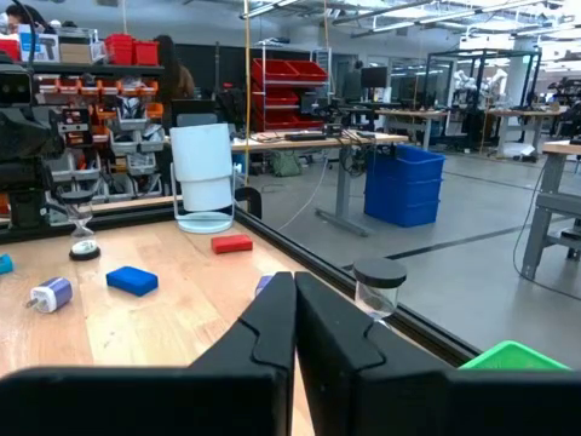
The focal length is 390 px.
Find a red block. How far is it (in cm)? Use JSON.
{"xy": [236, 242], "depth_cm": 63.1}
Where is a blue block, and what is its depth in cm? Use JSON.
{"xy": [128, 279], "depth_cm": 50.4}
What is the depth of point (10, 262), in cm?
55.7
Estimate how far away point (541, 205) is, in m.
2.223
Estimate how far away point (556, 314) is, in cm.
196.6
